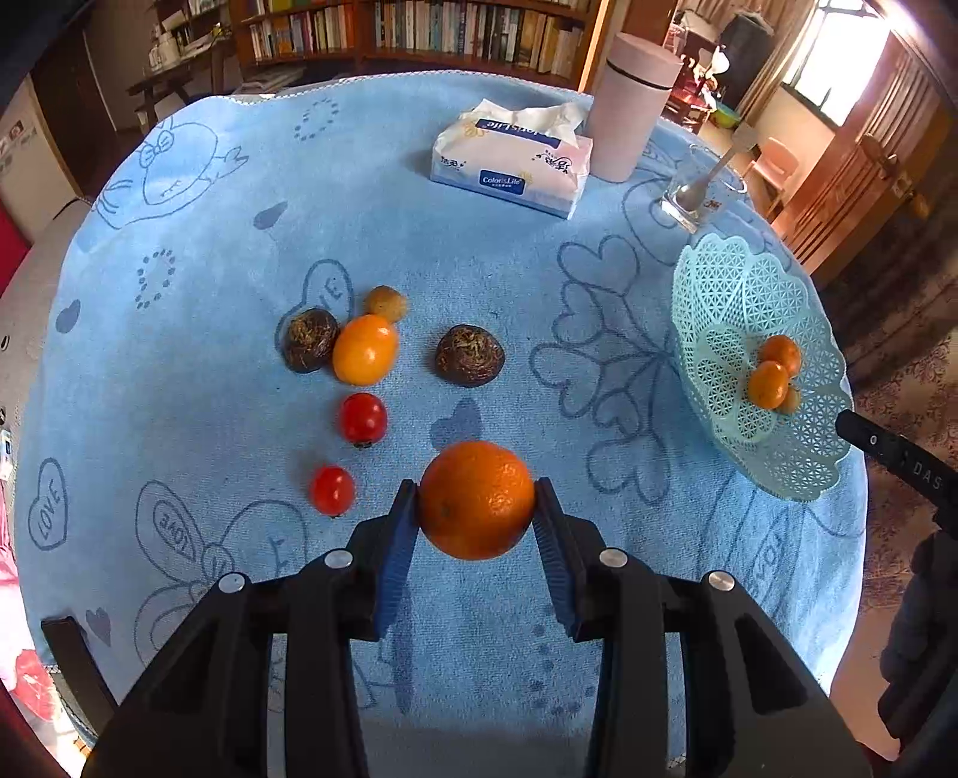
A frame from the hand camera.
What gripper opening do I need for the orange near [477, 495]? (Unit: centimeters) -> 3.4 cm
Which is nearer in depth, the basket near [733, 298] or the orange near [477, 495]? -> the orange
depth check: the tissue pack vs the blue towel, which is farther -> the tissue pack
